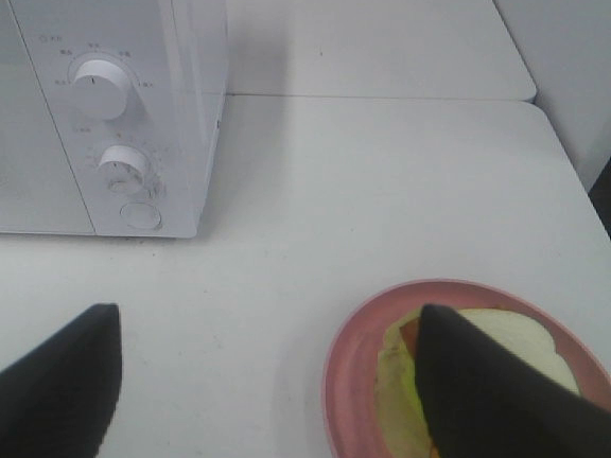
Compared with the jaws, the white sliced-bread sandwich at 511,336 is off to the right.
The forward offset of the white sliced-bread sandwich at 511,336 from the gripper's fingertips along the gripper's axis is 218 mm.
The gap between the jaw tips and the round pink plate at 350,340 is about 314 mm.
